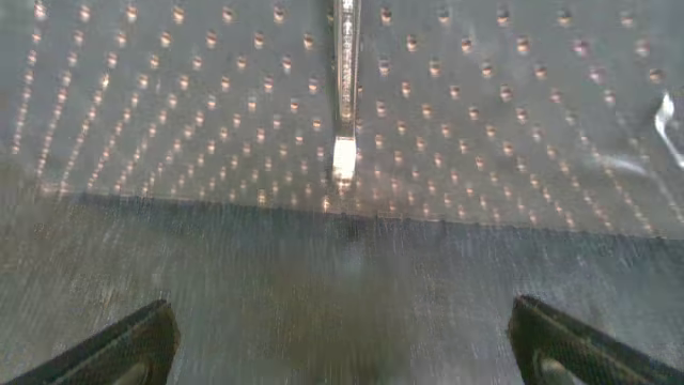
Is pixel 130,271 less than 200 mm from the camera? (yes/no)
no

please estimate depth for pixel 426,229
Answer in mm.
272 mm or so.

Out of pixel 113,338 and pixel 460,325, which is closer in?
Pixel 113,338 is closer to the camera.

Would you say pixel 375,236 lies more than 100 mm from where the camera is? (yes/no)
yes

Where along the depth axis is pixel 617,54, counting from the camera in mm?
The camera is 160 mm from pixel 617,54.

